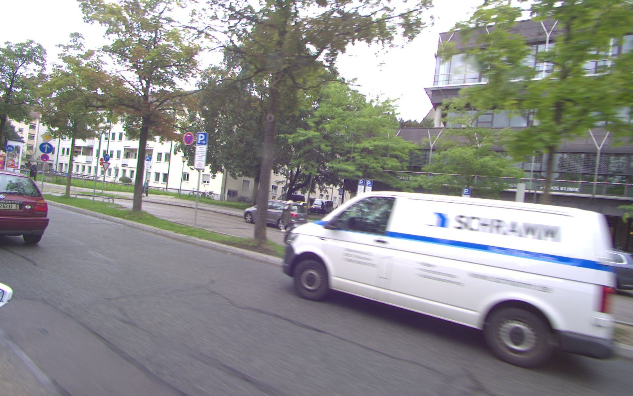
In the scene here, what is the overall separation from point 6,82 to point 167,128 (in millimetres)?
20612

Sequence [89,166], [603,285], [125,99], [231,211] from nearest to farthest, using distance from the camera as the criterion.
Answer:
[603,285] < [125,99] < [231,211] < [89,166]

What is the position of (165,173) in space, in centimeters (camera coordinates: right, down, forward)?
(-2260, -471, 4819)

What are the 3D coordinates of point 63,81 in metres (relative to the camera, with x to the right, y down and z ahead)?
(-10.73, -5.10, 13.71)

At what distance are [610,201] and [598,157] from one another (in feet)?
10.4

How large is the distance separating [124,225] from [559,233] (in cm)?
1258

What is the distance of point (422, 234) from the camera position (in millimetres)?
4622

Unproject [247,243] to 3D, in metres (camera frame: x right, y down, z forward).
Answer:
(-2.07, 1.02, 9.54)

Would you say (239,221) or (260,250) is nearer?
(260,250)

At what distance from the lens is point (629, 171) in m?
23.3

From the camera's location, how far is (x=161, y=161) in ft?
159

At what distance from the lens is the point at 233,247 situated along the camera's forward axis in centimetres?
922

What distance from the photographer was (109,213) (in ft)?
43.6

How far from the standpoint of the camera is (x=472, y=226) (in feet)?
14.2

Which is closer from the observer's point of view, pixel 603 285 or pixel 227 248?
pixel 603 285

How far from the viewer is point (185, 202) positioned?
92.2ft

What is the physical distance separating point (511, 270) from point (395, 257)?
1.44 meters

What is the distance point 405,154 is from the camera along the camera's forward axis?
25.0m

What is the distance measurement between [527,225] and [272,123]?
7.21 metres

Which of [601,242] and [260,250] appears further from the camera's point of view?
[260,250]

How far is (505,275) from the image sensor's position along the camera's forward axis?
4.02 meters

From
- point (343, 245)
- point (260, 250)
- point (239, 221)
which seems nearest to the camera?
point (343, 245)

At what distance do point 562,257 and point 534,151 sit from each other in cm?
302
